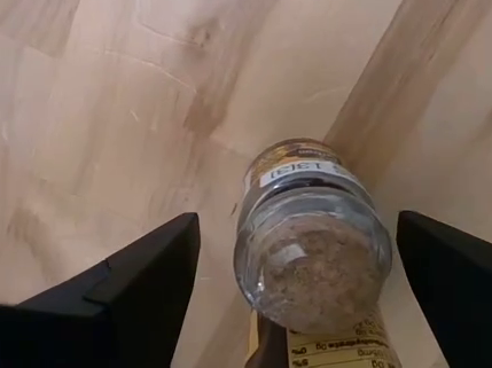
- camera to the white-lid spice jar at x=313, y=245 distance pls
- About 85 millimetres from the camera.
